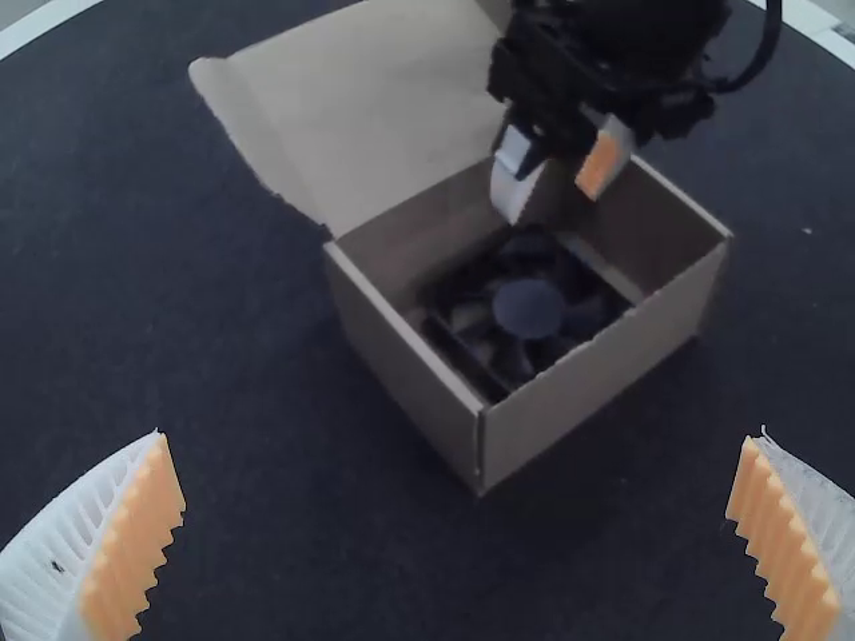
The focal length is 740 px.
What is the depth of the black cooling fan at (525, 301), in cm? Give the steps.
Physical size ~ 9.7 cm
Opposite edges: (447, 356), (582, 263)
Size in pixels = sqrt((582 - 447)**2 + (356 - 263)**2) = 164 px
Depth = focal length * physical size / size in pixels = 740 * 9.7 / 164 = 43.8 cm
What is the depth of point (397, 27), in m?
0.398
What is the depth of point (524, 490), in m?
0.379
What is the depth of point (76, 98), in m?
0.616
